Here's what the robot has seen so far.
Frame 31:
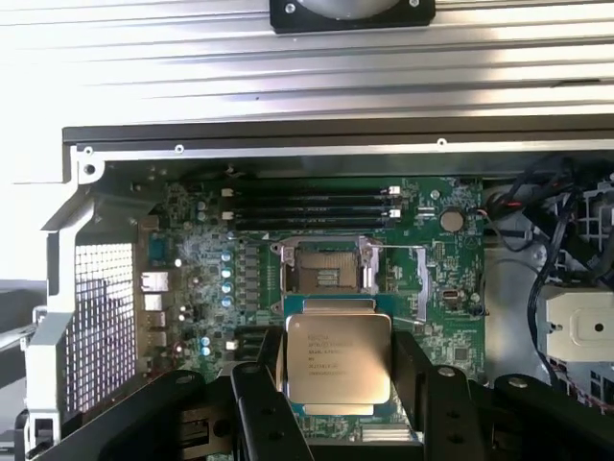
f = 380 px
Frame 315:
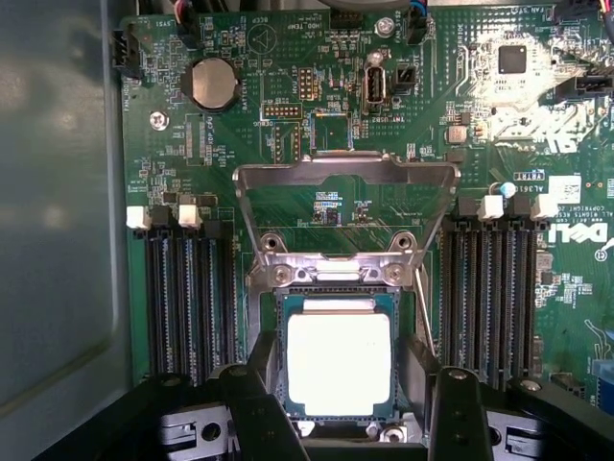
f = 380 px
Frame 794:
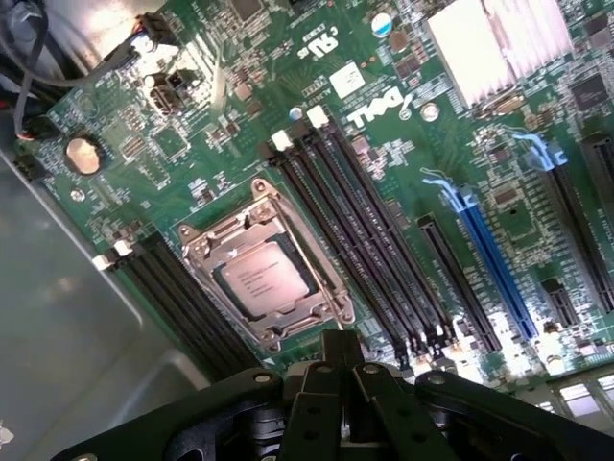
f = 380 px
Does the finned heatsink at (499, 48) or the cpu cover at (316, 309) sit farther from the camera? cpu cover
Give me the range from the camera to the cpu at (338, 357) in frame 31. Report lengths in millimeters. 135
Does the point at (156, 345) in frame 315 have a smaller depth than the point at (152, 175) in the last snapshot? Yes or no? Yes.
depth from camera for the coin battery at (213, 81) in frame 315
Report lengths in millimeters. 152
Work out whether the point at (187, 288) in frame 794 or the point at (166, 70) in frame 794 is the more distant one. point at (187, 288) in frame 794
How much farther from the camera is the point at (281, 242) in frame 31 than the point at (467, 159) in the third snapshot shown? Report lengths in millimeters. 165
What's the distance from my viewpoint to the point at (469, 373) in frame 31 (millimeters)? 342
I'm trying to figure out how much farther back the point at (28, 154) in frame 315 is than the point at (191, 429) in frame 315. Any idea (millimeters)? 20
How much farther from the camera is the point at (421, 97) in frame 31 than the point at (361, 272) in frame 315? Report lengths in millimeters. 216
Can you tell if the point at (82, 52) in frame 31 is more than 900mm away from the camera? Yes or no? No.
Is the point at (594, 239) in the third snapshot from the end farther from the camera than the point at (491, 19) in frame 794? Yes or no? Yes.
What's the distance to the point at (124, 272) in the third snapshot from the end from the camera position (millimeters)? 302
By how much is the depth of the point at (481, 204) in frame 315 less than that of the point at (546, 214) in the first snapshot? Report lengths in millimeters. 195
